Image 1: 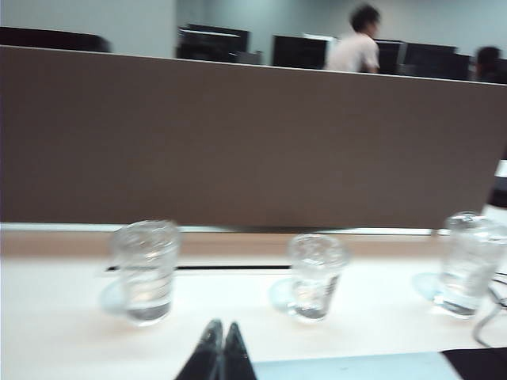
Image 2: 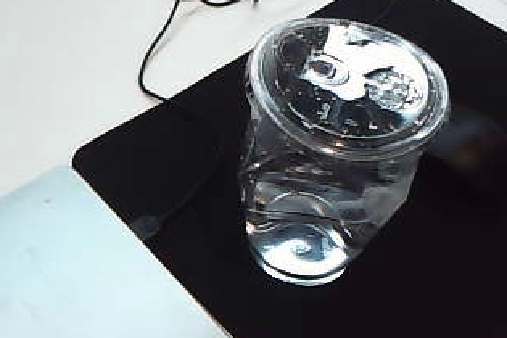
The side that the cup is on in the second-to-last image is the left.
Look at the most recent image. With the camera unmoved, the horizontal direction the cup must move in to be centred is left.
